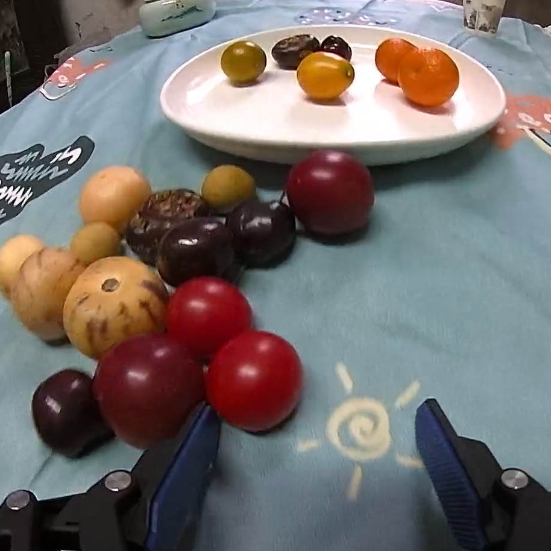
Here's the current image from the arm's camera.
Please work out how wide the red tomato located at <253, 381> is.

1.2 in

Next: the white plate or the red fruit located at <149, 381>, which is closer to the camera?

the red fruit

distance camera the red tomato located at <253, 381>

4.3 in

